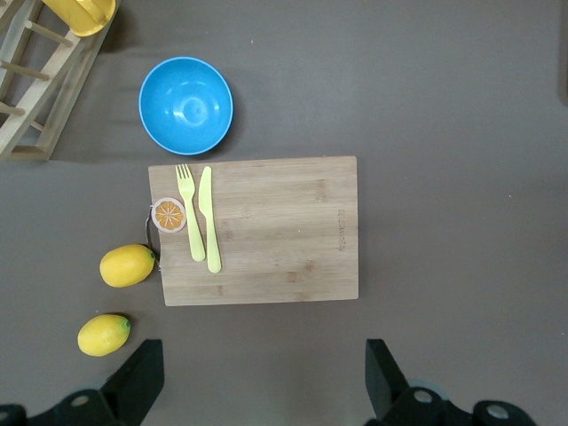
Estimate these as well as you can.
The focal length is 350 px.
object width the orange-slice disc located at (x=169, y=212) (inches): 2.3
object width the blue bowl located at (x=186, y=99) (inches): 5.3
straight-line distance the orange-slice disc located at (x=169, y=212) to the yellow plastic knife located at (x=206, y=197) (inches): 2.6
